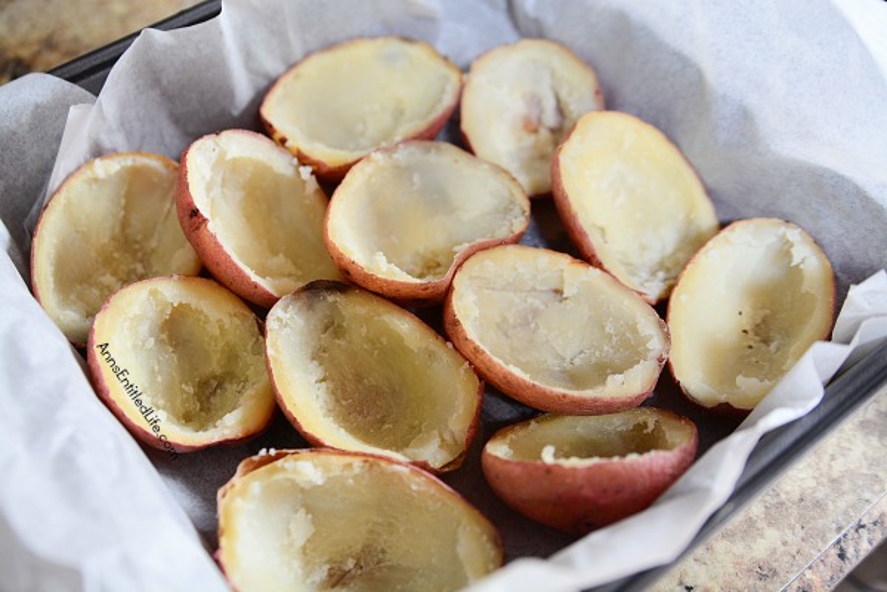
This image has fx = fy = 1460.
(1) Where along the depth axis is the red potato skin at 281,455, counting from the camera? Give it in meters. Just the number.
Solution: 0.479
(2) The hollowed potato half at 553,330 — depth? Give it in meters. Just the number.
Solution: 0.529
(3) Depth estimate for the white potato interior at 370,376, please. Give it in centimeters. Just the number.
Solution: 52.5
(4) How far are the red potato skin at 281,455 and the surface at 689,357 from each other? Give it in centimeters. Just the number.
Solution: 15.3
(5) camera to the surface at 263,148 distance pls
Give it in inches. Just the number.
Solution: 21.9
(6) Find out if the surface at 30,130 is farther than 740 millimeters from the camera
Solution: Nope
